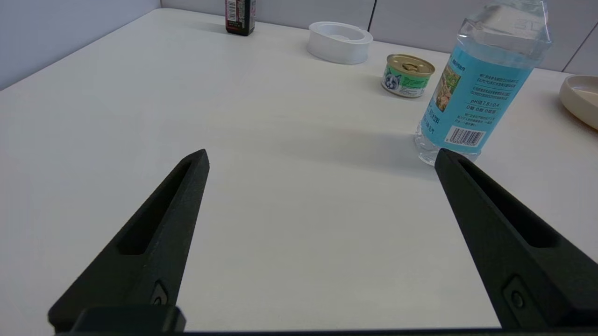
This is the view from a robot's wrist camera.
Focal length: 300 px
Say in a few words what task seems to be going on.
Possibly picking up a tabletop object

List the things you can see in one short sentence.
I can see a clear bottle with a blue label, a small can, a white round dish, a dark box, part of a beige bowl, and two black gripper fingers over a pale tabletop.

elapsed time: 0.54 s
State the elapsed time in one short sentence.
The elapsed time is 0.54 s.

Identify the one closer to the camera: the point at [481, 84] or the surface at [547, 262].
the surface at [547, 262]

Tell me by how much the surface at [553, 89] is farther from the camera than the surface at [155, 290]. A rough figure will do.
about 0.45 metres

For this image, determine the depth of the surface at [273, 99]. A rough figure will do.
about 0.36 metres

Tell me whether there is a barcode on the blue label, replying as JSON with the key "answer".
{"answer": "yes"}

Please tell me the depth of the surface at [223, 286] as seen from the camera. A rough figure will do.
about 0.18 metres

